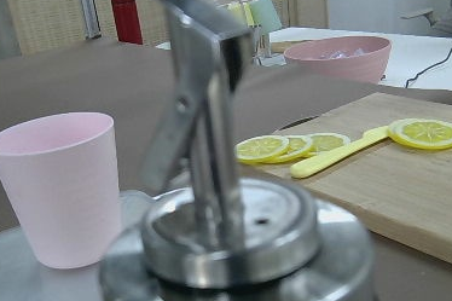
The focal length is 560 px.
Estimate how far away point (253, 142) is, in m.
0.557
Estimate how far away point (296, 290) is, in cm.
16.2
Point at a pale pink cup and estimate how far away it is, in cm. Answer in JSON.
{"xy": [53, 161], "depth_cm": 30.8}
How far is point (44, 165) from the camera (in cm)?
30.8
